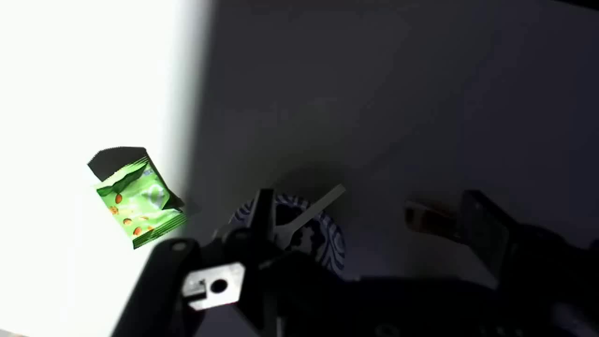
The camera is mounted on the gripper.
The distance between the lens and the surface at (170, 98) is 41.5 cm.
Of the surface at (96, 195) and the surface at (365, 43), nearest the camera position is the surface at (365, 43).
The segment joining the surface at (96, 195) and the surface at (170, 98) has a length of 18.3 cm.
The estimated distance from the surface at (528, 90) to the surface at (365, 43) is 17.5 cm.
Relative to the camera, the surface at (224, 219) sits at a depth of 45.7 cm.
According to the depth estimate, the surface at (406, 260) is 43.7 cm from the camera.
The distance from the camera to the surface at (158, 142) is 43.5 cm.
